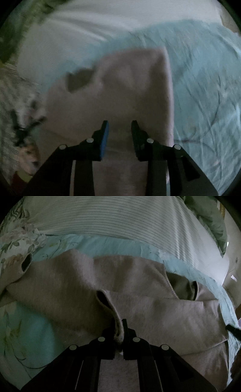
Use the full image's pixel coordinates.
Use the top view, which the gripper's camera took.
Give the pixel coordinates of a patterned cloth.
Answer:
(13,104)

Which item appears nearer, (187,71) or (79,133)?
(187,71)

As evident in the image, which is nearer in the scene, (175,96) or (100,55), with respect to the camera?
(175,96)

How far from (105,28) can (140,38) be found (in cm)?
15.7

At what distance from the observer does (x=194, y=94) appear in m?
0.116

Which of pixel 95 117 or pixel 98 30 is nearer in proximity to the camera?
pixel 95 117

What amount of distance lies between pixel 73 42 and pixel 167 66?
38.4 centimetres

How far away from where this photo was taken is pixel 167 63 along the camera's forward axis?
16.2 centimetres

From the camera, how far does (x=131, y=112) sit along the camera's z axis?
0.159 metres

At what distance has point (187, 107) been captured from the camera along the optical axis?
116 mm

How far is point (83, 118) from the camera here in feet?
0.645

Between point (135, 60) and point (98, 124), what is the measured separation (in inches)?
6.35

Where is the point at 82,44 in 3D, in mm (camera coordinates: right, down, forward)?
(-163, -236, 334)

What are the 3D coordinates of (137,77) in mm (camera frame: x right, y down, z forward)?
(35, -43, 183)

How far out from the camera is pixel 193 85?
0.402ft

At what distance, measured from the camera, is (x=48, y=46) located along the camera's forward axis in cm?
29.6

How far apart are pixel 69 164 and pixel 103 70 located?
0.216m

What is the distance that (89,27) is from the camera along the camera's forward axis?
27.8 cm
